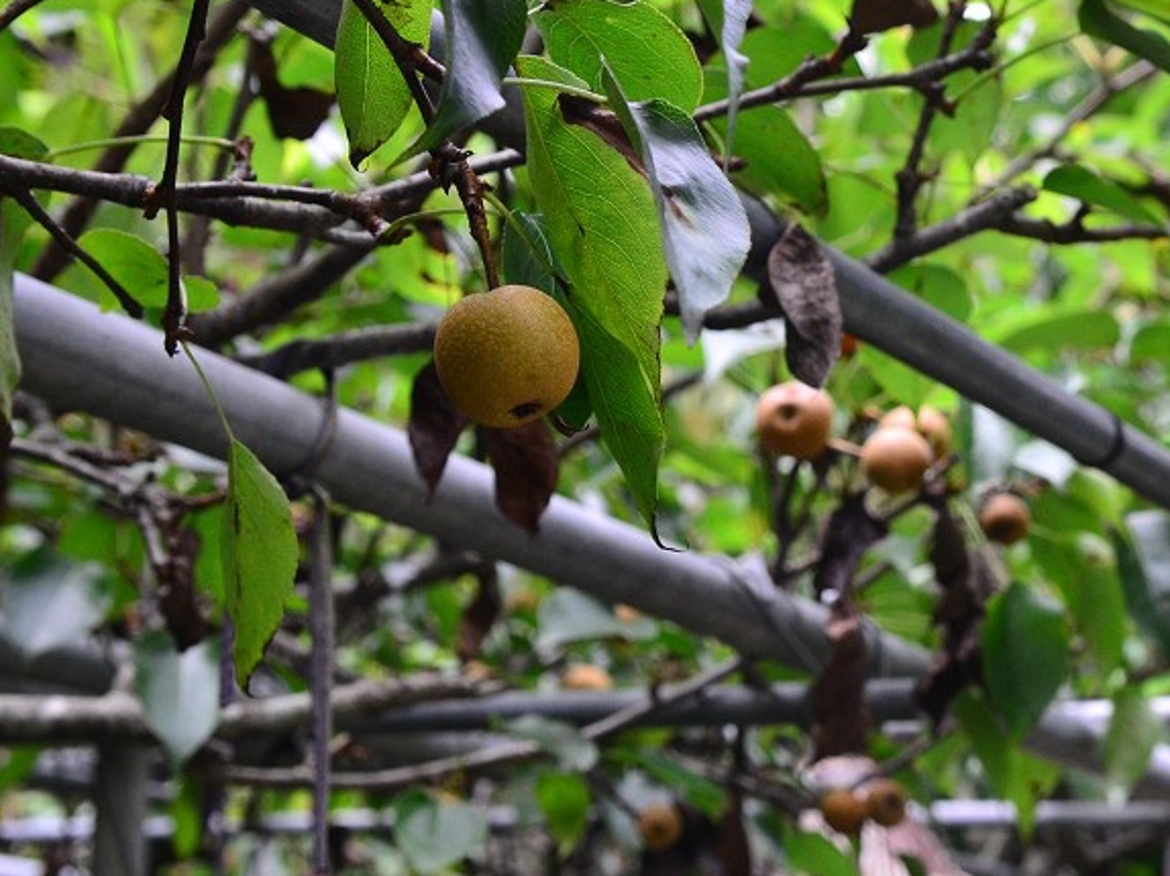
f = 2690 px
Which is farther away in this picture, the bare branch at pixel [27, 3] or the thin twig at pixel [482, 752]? thin twig
